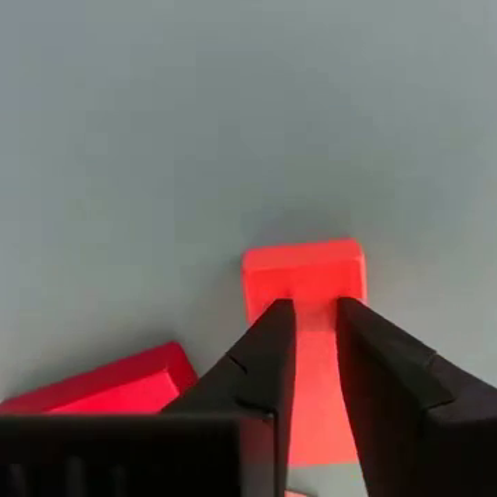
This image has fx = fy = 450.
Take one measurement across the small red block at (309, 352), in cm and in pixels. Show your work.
Real size ≈ 5.5 cm
Edge pixels: (300, 243), (320, 464)
Apparent size = √((320 - 300)² + (464 - 243)²) = 222 px
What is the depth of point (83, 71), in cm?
9.6
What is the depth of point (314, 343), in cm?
10.3
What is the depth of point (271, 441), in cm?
5.3
